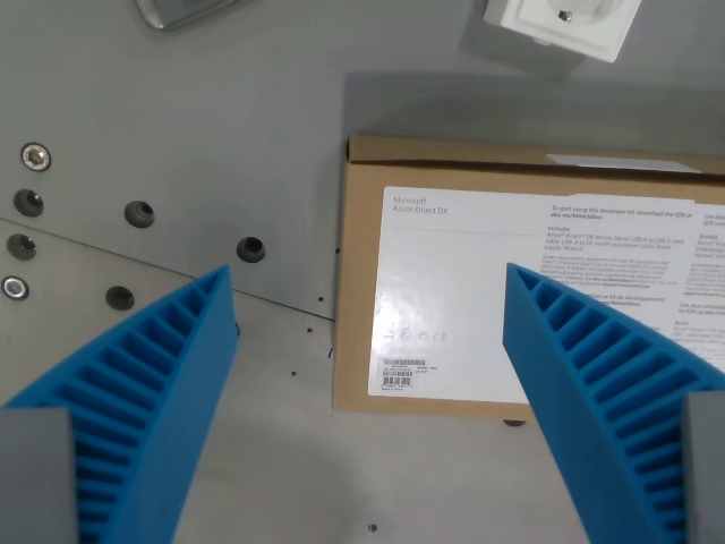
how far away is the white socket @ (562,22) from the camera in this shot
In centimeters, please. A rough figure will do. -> approx. 33 cm
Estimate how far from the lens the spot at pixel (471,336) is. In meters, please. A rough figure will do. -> approx. 0.39 m
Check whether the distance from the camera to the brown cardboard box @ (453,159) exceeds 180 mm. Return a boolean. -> true
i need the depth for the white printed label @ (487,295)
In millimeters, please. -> approx. 376 mm
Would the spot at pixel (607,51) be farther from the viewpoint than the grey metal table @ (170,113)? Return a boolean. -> false
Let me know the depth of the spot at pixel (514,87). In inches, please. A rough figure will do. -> approx. 15 in
